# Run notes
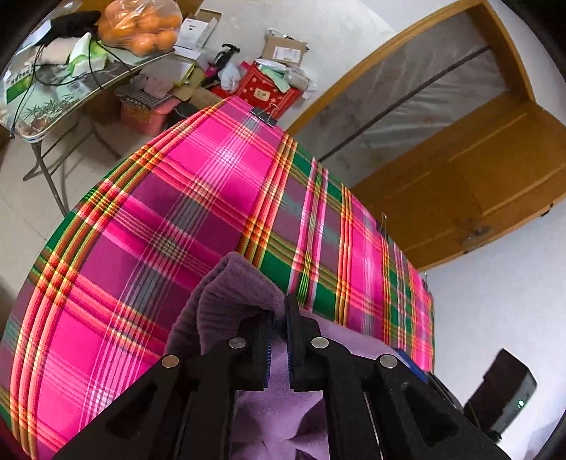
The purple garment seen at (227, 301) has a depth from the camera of 3.8 inches.
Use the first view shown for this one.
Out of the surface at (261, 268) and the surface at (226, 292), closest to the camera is the surface at (226, 292).
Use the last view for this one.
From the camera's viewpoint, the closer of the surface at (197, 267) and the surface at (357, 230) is the surface at (197, 267).
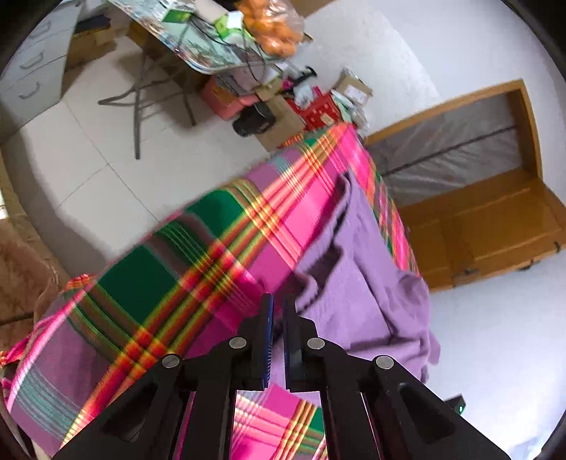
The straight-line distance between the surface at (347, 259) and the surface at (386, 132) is 56.5 inches.
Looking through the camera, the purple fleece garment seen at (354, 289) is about 9.3 inches away.
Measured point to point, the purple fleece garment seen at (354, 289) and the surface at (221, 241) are 6.4 inches apart.
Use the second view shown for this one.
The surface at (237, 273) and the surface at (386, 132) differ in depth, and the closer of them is the surface at (237, 273).
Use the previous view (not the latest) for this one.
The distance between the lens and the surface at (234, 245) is 8.1 inches.
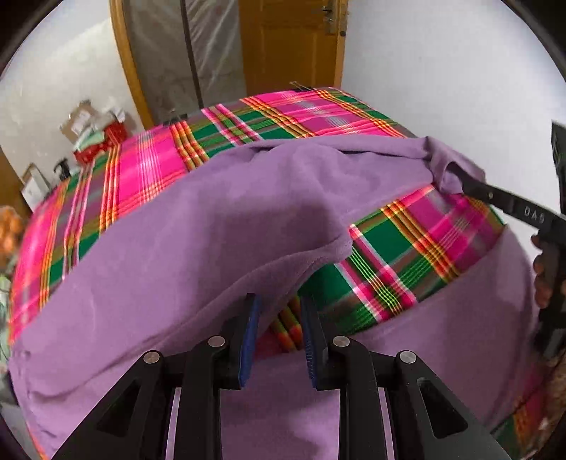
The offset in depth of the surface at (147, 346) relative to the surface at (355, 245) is -2.2 inches.
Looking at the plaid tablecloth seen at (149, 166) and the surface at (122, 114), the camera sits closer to the plaid tablecloth seen at (149, 166).
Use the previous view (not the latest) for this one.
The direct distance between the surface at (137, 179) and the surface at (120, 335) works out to 33.6 inches.
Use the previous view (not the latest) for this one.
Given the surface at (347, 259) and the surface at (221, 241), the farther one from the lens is the surface at (347, 259).
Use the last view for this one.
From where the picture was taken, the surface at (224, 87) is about 53.7 inches away.
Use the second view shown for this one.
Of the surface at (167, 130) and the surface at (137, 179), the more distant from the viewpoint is the surface at (167, 130).
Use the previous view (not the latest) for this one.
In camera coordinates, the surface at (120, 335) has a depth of 3.3 inches.
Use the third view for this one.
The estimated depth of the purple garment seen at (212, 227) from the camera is 7.2 inches.
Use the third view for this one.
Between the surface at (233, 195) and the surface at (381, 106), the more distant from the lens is the surface at (381, 106).
